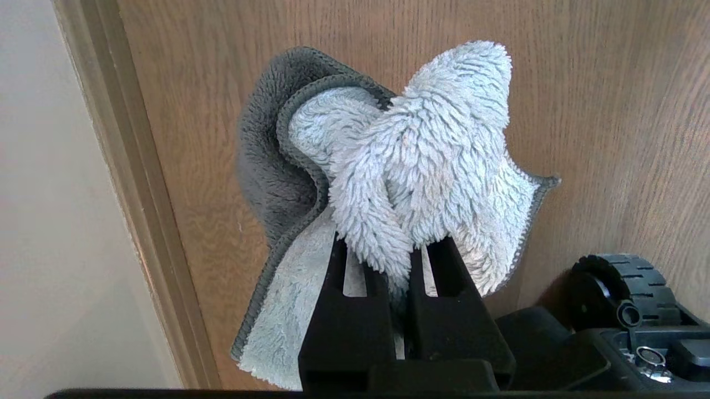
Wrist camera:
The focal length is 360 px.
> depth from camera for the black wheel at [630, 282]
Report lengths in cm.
42.7 cm
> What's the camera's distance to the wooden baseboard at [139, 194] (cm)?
42.3 cm
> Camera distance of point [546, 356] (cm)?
38.8 cm
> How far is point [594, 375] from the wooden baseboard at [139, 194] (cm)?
50.9 cm
